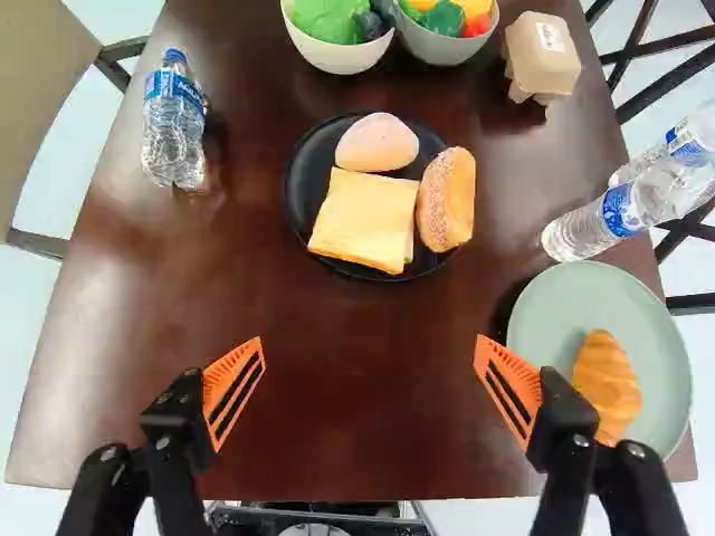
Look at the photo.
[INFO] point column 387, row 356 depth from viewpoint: 311 mm.
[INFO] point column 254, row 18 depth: 424 mm.
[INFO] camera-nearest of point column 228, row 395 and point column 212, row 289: Point column 228, row 395.
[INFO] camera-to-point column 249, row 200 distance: 342 mm.
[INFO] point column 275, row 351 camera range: 299 mm.
